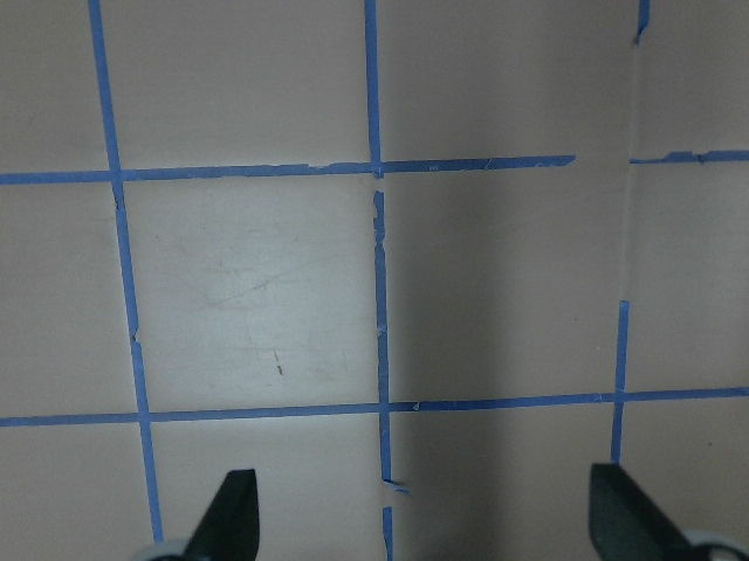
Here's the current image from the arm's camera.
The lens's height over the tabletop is 20 inches.
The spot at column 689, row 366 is 0 inches above the tabletop.
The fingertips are 15 inches off the tabletop.
